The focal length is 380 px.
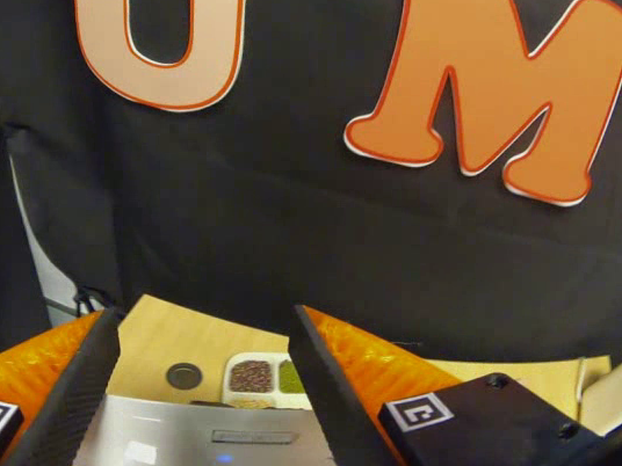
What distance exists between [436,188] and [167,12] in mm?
446

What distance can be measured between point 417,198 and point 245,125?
256 mm

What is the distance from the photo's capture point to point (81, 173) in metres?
0.672

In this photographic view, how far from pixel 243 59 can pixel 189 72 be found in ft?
0.275

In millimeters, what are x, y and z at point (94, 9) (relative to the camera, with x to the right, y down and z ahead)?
(-308, -381, 391)

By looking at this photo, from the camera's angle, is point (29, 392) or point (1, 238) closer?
point (29, 392)

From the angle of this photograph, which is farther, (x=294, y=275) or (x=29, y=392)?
(x=294, y=275)

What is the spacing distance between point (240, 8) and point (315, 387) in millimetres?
443

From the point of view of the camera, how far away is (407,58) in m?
0.369

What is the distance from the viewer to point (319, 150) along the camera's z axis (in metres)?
0.470

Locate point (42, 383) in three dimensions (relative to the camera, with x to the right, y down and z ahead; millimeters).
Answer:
(-70, 55, 79)

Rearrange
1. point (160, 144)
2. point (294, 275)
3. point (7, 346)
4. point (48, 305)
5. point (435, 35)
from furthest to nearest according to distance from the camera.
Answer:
1. point (48, 305)
2. point (7, 346)
3. point (294, 275)
4. point (160, 144)
5. point (435, 35)

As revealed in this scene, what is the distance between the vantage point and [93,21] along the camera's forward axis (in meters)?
0.404

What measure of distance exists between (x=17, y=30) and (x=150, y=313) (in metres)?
0.673

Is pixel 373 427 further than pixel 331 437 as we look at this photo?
No

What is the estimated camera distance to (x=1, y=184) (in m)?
0.604

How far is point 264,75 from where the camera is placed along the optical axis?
420 millimetres

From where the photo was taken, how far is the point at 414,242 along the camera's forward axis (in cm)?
52.5

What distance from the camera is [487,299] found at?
1.784ft

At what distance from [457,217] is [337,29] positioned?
1.021 feet

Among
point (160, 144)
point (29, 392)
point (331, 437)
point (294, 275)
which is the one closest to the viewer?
point (29, 392)

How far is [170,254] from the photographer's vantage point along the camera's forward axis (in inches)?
26.76

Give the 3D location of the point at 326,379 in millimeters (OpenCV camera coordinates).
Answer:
(8, 55, 116)
